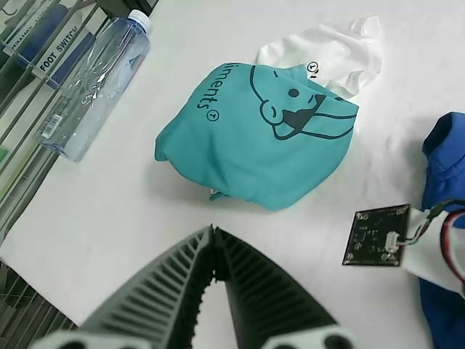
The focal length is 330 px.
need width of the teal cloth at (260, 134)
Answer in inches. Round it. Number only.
6
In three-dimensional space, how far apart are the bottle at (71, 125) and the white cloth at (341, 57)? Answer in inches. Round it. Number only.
14
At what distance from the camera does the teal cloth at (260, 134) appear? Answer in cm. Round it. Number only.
31
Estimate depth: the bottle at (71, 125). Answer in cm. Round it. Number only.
43
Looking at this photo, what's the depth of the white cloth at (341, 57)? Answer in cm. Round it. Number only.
36
